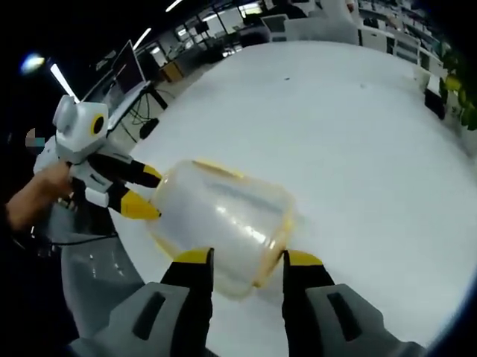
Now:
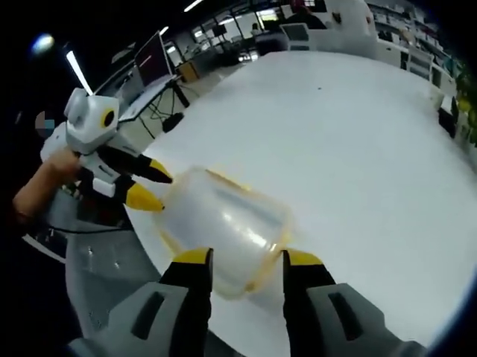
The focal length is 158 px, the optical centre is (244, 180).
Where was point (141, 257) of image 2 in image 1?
[126, 260]
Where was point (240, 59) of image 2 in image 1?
[224, 54]
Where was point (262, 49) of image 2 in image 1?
[245, 43]
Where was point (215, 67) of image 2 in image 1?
[200, 64]
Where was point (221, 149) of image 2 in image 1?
[186, 153]
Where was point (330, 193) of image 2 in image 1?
[285, 191]
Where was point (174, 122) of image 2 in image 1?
[150, 128]
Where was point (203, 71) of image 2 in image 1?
[188, 68]
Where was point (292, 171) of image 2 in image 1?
[247, 170]
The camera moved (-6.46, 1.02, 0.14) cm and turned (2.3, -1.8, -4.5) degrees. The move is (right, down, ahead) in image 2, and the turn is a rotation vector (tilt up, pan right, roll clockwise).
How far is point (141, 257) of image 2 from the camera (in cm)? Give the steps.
Match in image 1: (126, 260)
Lens distortion: too large to triangulate
Estimated depth ≈ 26.3 cm
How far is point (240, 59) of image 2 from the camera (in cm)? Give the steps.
Match in image 1: (224, 54)
Lens distortion: too large to triangulate
Estimated depth ≈ 368.9 cm
